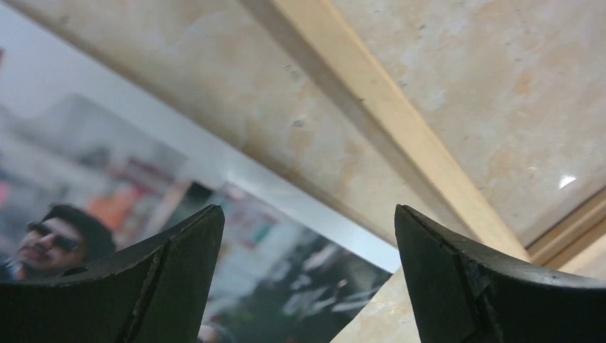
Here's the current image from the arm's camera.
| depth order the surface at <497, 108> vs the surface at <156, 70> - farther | The surface at <497, 108> |
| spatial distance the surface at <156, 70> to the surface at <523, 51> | 190 millimetres |
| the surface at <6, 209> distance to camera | 149 millimetres |
